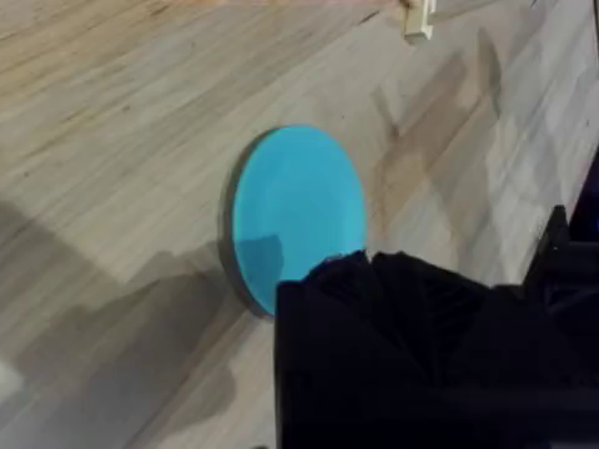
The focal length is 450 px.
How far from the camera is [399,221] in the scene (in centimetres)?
36.4

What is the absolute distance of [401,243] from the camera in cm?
36.5

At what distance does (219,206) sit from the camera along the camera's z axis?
228 mm

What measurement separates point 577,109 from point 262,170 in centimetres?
74.2

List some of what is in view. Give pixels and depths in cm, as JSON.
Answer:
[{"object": "plate", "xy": [298, 215], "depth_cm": 26.7}]

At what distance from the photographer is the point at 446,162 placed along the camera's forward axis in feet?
1.392

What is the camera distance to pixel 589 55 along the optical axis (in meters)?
0.855

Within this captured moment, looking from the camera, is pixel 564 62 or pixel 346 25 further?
pixel 564 62

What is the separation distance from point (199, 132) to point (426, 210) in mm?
238

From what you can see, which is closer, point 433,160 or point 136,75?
point 136,75

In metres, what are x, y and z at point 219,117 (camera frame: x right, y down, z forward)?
(-0.041, -0.054, 0.228)

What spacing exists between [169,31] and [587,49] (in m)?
0.872

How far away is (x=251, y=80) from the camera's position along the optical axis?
245 millimetres

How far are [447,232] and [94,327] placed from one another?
0.332 m

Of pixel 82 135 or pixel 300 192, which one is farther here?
pixel 300 192

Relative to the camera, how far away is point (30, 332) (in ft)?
0.528

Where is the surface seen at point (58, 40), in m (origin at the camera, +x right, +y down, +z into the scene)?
(-0.093, -0.071, 0.170)

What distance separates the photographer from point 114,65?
0.187 metres
